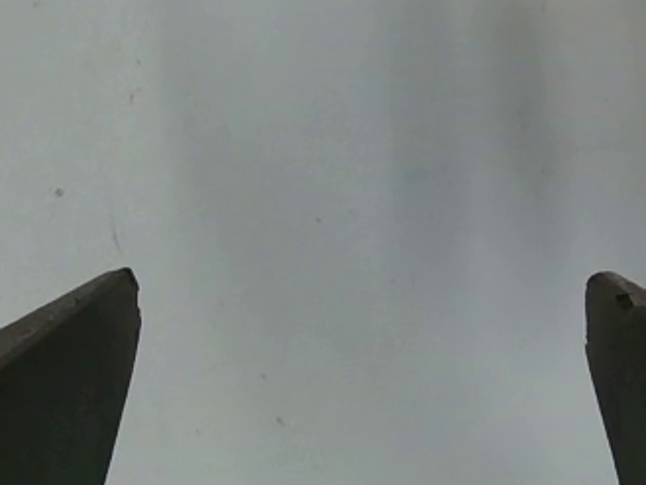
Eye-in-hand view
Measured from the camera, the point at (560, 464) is 11.6 inches away.
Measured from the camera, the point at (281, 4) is 12.4 inches away.
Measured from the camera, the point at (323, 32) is 12.3 inches away.
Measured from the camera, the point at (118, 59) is 13.5 inches away.
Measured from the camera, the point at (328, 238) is 12.5 inches away.
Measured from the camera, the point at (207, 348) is 13.4 inches away.
